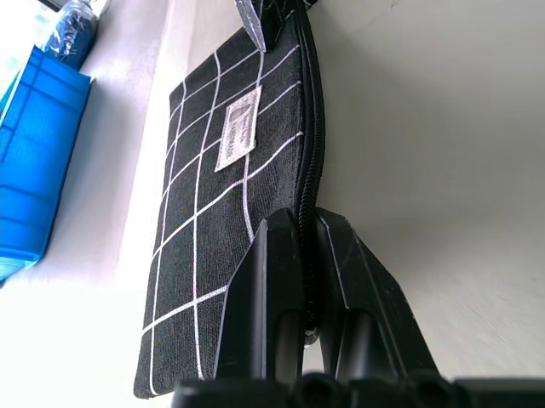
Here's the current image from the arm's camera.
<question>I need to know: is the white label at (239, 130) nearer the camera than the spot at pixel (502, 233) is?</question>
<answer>No</answer>
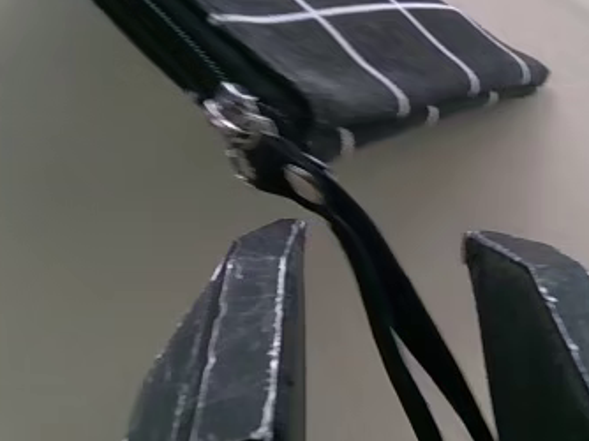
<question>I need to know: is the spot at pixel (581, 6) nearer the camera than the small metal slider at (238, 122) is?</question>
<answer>No</answer>
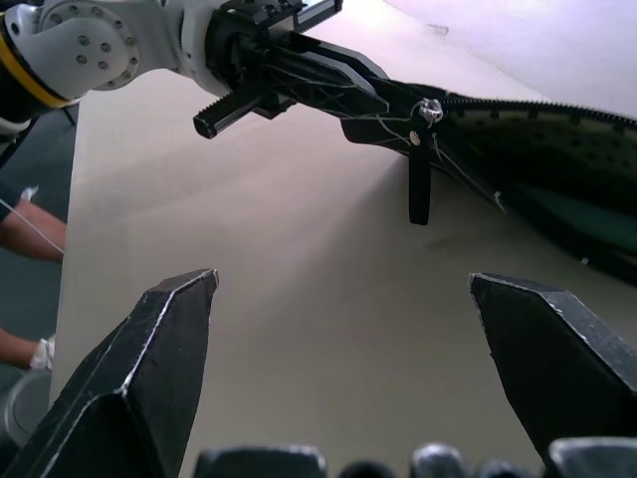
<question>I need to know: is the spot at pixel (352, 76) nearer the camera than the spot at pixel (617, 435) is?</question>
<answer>No</answer>
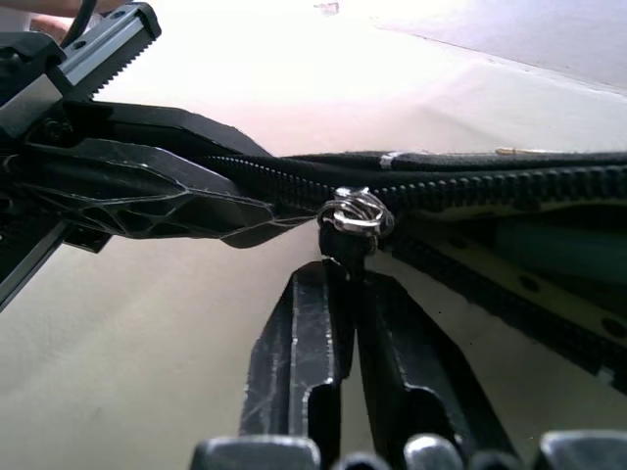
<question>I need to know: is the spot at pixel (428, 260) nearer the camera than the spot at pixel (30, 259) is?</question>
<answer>Yes</answer>
